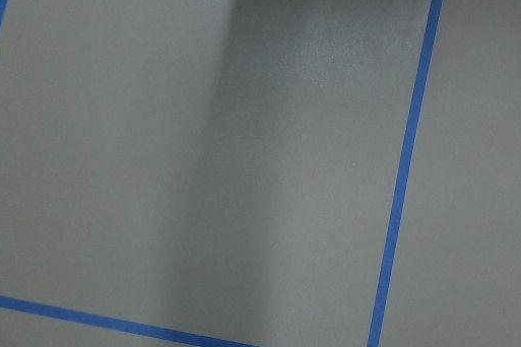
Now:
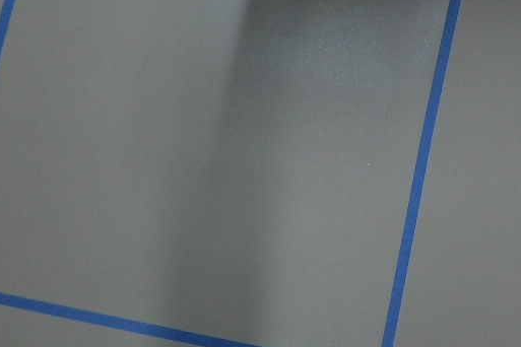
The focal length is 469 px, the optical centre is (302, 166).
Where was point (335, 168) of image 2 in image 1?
[320, 169]
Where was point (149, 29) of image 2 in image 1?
[136, 35]
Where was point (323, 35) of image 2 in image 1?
[307, 37]
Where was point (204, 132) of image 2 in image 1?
[191, 135]
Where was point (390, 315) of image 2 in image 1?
[376, 312]
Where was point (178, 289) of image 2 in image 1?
[167, 289]
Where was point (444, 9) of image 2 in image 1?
[426, 11]
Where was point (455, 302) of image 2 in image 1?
[440, 299]
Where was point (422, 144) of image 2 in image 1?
[406, 144]
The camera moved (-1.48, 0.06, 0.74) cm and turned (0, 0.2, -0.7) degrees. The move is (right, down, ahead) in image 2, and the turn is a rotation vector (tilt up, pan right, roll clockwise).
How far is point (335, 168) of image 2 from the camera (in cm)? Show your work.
Match in image 1: (320, 169)
Lens distortion: small
Corrected for the turn = (320, 169) rotated by (0, -0.2, 0.7) degrees = (318, 169)
Shift in x = 318 - 335 = -17 px
Pixels from centre = 318 - 302 = 16 px
Depth = (focal length · move right - pixels from centre · move ahead) / shift = (469 · (-1.48) - 16 · 0.74) / (-17) = (-694.12 - 11.84) / (-17) = -705.96 / (-17) = 41.5 cm
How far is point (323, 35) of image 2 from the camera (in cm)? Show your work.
Match in image 1: (307, 37)
Lens distortion: small
Corrected for the turn = (307, 37) rotated by (0, -0.2, 0.7) degrees = (307, 37)
Shift in x = 307 - 323 = -16 px
Pixels from centre = 307 - 302 = 5 px
Depth = (focal length · move right - pixels from centre · move ahead) / shift = (469 · (-1.48) - 5 · 0.74) / (-16) = (-694.12 - 3.7) / (-16) = -697.82 / (-16) = 43.6 cm
